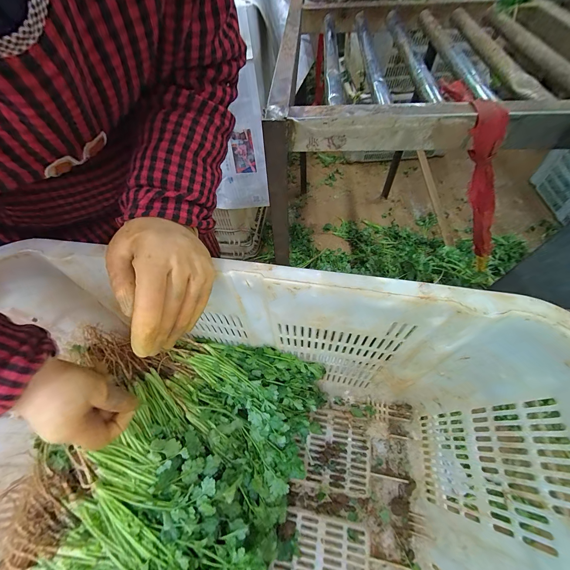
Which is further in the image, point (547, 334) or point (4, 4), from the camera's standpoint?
point (547, 334)

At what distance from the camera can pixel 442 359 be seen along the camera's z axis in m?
0.325

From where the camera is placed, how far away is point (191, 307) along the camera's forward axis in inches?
9.65

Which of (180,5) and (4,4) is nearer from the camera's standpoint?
(4,4)

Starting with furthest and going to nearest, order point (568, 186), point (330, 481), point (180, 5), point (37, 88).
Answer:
point (568, 186)
point (330, 481)
point (180, 5)
point (37, 88)

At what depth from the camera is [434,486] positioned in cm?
43.0

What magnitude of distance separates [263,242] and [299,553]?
1.045m

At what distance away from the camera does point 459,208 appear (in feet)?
3.894

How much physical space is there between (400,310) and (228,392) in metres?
0.312

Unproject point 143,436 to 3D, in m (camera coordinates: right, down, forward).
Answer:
(-0.200, 0.215, 0.365)

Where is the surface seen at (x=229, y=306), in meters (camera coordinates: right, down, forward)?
(-0.074, 0.029, 0.342)

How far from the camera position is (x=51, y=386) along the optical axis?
0.852ft

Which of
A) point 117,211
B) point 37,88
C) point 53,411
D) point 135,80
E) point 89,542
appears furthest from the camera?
point 117,211

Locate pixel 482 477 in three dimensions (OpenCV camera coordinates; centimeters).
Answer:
(24.8, 24.2, 32.5)

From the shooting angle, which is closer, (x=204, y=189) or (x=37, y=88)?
(x=37, y=88)

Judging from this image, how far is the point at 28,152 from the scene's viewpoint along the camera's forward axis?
19.9 centimetres

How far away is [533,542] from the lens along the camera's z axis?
25.2 cm

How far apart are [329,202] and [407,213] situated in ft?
1.253

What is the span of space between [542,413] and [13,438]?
0.654 metres

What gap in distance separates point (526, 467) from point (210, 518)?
35.7cm

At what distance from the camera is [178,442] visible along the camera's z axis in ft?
1.238

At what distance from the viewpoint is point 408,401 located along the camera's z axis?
0.515 meters

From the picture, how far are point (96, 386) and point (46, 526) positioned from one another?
0.767 ft
